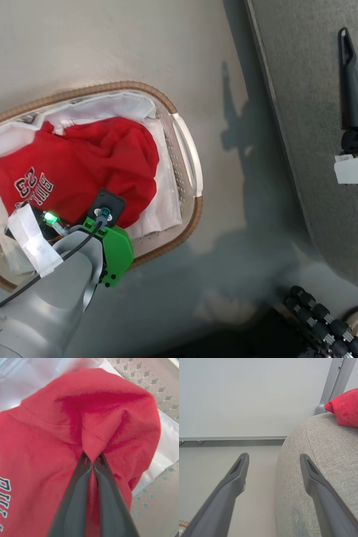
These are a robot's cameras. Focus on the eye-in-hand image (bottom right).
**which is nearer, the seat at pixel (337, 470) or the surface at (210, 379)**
The seat at pixel (337, 470).

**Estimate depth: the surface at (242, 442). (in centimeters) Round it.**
69 centimeters.

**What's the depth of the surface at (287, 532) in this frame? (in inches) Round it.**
7 inches.

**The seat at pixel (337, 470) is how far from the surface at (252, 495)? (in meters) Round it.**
0.38 meters.

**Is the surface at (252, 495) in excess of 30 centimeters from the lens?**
Yes.

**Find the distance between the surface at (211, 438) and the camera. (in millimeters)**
602 millimeters.

